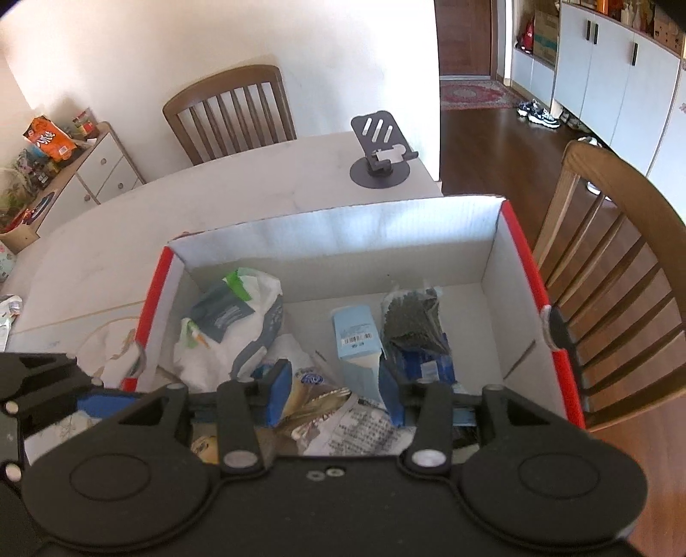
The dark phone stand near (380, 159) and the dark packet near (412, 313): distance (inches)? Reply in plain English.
They're about 8.5 in apart.

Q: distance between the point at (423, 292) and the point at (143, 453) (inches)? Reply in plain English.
7.7 in or so.

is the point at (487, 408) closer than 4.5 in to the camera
yes

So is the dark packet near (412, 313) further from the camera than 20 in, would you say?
no

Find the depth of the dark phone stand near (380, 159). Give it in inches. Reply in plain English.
About 12.0 in from the camera.

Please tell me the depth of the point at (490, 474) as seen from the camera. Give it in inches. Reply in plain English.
It's about 1.7 in away.

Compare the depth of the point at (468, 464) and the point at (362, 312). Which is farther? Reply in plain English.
The point at (362, 312) lies farther out.

